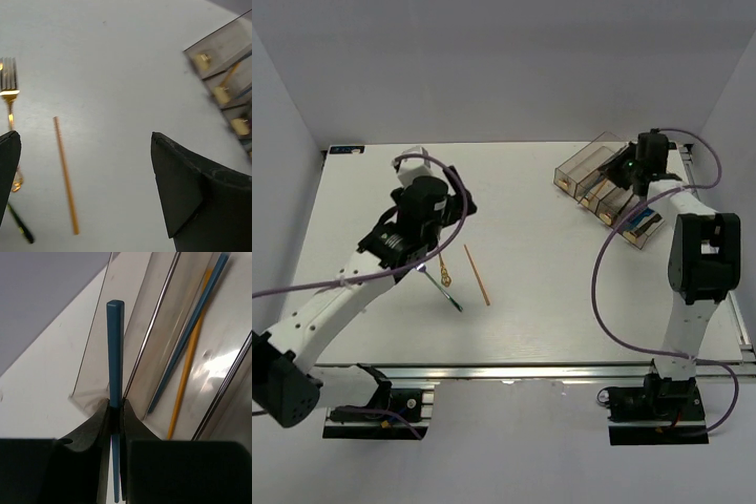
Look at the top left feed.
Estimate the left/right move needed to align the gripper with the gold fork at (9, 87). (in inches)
Left by 5.1 in
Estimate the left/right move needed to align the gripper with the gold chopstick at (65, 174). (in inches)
Left by 1.6 in
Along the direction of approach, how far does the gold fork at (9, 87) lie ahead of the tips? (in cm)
Around 18.3 cm
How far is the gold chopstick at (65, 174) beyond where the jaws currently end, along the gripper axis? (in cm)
Around 7.8 cm
